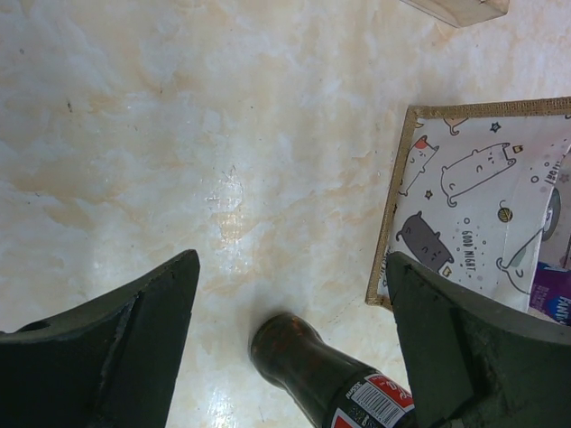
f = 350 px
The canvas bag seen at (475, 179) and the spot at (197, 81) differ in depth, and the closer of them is the spot at (197, 81).
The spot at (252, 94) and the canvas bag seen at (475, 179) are 0.198 meters apart.
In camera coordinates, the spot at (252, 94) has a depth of 0.274 meters.
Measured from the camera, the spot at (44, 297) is 0.220 meters away.
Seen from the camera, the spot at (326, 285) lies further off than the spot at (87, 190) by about 0.126 meters.
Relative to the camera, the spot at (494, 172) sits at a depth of 0.281 meters.
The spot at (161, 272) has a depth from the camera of 0.118 meters.
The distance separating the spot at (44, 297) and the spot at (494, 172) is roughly 0.337 meters.
